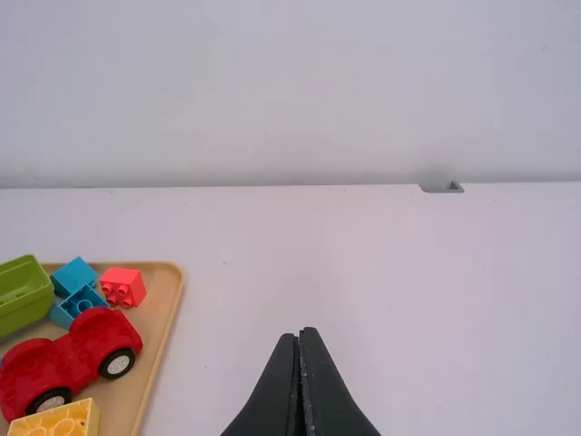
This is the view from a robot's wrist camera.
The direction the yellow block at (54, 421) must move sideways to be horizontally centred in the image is right.
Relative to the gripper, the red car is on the left.
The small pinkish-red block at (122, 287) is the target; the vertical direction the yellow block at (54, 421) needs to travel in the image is up.
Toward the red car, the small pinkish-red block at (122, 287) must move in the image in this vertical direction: down.
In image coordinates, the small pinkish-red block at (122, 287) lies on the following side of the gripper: left.
